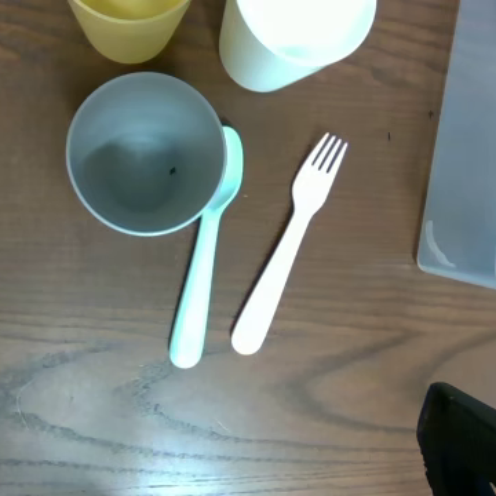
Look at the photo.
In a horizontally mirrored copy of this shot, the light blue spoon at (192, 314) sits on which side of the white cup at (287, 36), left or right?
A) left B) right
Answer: B)
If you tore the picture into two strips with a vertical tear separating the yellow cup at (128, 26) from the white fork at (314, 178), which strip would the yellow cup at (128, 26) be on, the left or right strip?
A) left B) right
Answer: A)
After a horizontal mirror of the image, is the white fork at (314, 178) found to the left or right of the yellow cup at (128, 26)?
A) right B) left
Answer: B)
